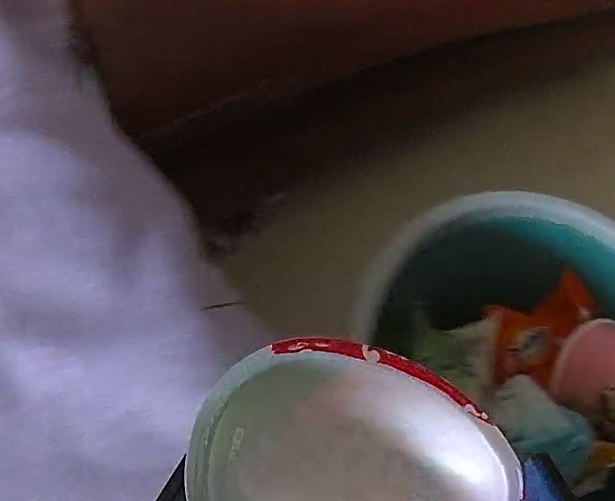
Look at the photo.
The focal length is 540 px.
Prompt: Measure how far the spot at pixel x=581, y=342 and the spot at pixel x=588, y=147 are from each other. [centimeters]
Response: 82.7 centimeters.

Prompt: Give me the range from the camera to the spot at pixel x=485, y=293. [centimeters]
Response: 35.0 centimeters.

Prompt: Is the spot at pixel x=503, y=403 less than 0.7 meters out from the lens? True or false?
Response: True.

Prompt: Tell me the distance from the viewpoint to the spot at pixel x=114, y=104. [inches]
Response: 17.1 inches.

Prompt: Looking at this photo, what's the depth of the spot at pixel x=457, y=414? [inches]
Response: 4.3 inches.

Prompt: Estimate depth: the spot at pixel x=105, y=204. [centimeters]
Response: 22.0 centimeters.

